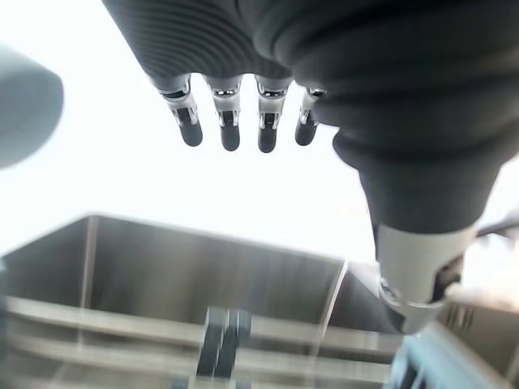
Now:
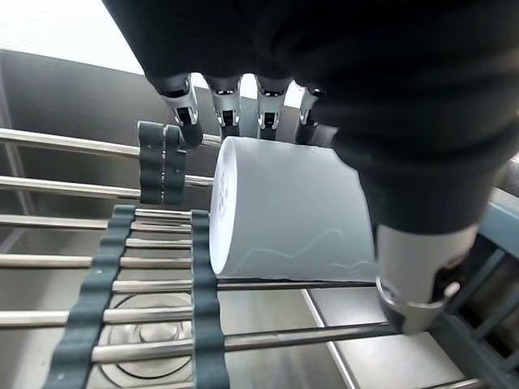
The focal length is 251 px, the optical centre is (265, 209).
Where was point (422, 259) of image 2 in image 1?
on the gripper
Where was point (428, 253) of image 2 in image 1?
on the gripper
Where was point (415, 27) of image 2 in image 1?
on the gripper
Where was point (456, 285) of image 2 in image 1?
on the gripper
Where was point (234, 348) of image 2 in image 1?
out of view
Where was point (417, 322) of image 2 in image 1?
on the gripper
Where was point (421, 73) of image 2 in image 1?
on the gripper
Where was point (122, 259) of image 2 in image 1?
out of view
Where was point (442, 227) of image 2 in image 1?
on the gripper
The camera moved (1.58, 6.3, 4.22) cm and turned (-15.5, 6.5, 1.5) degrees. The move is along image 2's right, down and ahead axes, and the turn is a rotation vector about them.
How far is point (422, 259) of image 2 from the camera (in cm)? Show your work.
Match in image 1: it moves with the camera, so can't triangulate
Depth ~ 6.9 cm
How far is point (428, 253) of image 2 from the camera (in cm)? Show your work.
Match in image 1: it moves with the camera, so can't triangulate
Depth ~ 6.7 cm
